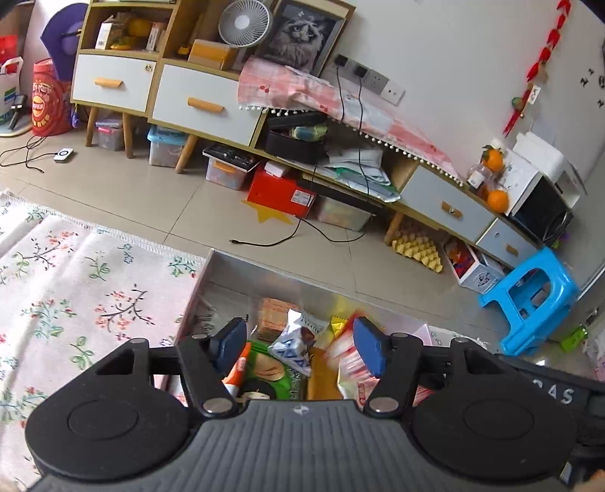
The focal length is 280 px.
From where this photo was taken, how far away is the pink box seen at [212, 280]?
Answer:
~24.9 cm.
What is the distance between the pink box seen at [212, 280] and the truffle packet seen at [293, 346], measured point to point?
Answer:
~9.7 cm.
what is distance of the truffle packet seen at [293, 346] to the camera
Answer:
~21.0 cm.
